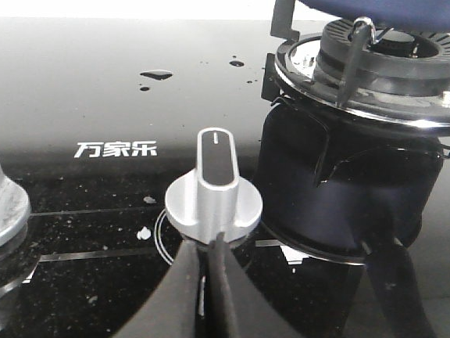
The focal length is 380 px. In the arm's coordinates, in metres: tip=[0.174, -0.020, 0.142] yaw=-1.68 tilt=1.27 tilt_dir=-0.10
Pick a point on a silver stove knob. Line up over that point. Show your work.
Silver stove knob: pixel (213, 194)
Where the gripper would land: (201, 334)
Offset right in the image: about 0.005 m
Offset up in the image: about 0.031 m
Image right, in the arm's axes = (cos(yaw), sin(yaw)) = (cos(-1.68), sin(-1.68)) = (-0.109, -0.994)
Image up, in the arm's axes = (-sin(yaw), cos(yaw)) = (0.994, -0.109)
Move = offset right * image right + offset up * image up = 0.005 * (-0.109, -0.994) + 0.031 * (0.994, -0.109) = (0.030, -0.008) m
Target = tip + move = (0.174, -0.020) + (0.030, -0.008) = (0.204, -0.028) m
Length of the move = sqrt(0.030^2 + (-0.008)^2) = 0.031 m
Already lined up (within 0.02 m)? 0.031 >= 0.02, so no
